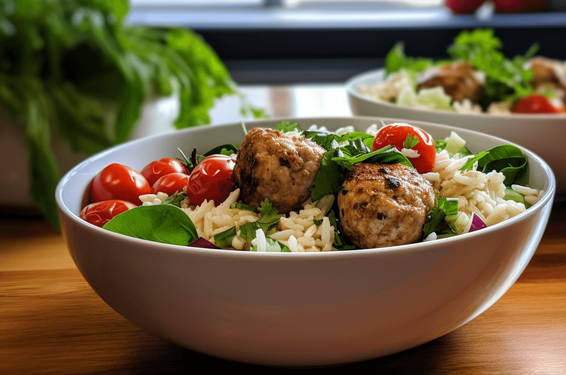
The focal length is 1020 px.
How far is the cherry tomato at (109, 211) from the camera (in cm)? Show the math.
Edges: (79, 216), (136, 205)
Actual size ≈ 2.4 cm
Size in pixels = sqrt((136 - 79)^2 + (216 - 205)^2) = 58 px
Depth = focal length * actual size / size in pixels = 1020 * 2.4 / 58 = 42.2 cm
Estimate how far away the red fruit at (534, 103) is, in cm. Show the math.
Edges: (512, 106), (564, 106)
Actual size ≈ 3.0 cm
Size in pixels = 564 - 512 = 52 px
Depth = focal length * actual size / size in pixels = 1020 * 3.0 / 52 = 58.8 cm
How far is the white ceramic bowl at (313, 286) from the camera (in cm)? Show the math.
Edges: (56, 199), (539, 243)
Actual size ≈ 17.1 cm
Size in pixels = sqrt((539 - 56)^2 + (243 - 199)^2) = 485 px
Depth = focal length * actual size / size in pixels = 1020 * 17.1 / 485 = 36.0 cm
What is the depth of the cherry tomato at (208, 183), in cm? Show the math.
Edges: (215, 154), (215, 206)
Actual size ≈ 2.2 cm
Size in pixels = 206 - 154 = 52 px
Depth = focal length * actual size / size in pixels = 1020 * 2.2 / 52 = 43.2 cm
